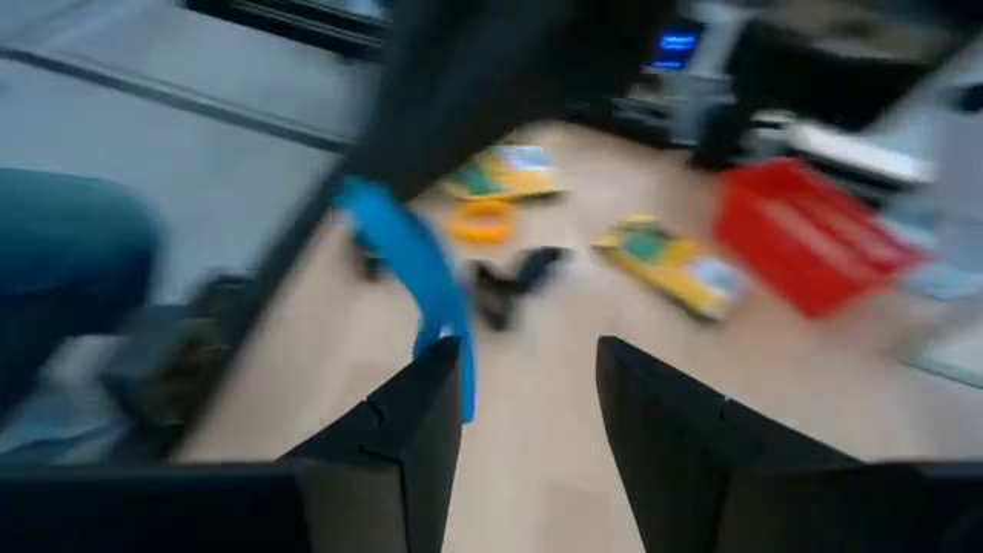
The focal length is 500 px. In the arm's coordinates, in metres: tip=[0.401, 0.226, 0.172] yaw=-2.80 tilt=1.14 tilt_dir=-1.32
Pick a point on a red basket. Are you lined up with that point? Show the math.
Red basket: at (787, 229)
Where the gripper would land if it went straight down: below the picture
Gap right in the picture ≈ 0.267 m
Gap up in the picture ≈ 0.253 m
Picture right, in the arm's axes = (cos(yaw), sin(yaw)) = (cos(-2.80), sin(-2.80)) = (-0.942, -0.335)
Picture up, in the arm's axes = (-sin(yaw), cos(yaw)) = (0.335, -0.942)
Move = gap right × picture right + gap up × picture up = 0.267 × (-0.942, -0.335) + 0.253 × (0.335, -0.942) = (-0.167, -0.328) m
Goal = tip + move = (0.401, 0.226) + (-0.167, -0.328) = (0.234, -0.102) m
Distance to move = √((-0.167)² + (-0.328)²) = 0.368 m
Lined up (within 0.02 m)? 0.368 ≥ 0.02, so no
